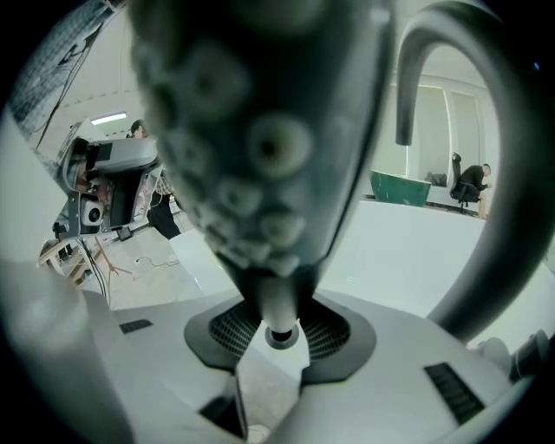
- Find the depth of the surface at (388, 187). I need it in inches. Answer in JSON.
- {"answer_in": 78.6}
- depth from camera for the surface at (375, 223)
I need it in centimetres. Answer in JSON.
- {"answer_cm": 63.6}
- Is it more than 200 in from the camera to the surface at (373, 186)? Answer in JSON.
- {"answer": false}
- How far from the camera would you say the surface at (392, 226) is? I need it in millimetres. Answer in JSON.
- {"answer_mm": 579}
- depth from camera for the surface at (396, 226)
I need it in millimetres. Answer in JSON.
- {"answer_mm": 565}
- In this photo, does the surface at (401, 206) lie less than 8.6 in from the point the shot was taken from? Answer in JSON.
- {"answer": false}
